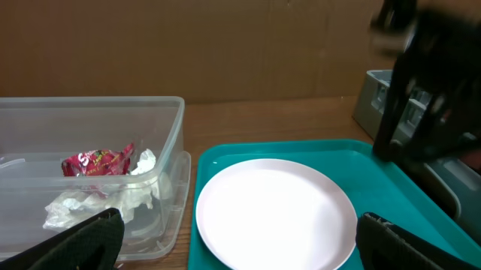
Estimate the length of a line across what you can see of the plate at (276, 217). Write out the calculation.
Real size ≈ 18.9 cm
Edge pixels: (195, 214), (355, 214)
Apparent size = 355 − 195 = 160 px
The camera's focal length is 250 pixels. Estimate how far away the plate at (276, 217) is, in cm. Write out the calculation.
Distance from the camera = focal length × real size / apparent size = 250 × 18.9 / 160 = 29.5 cm
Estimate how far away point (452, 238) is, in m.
0.279
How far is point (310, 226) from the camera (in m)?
0.285
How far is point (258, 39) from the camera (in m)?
0.550
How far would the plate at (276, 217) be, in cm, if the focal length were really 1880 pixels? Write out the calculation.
Distance from the camera = focal length × real size / apparent size = 1880 × 18.9 / 160 = 222.1 cm
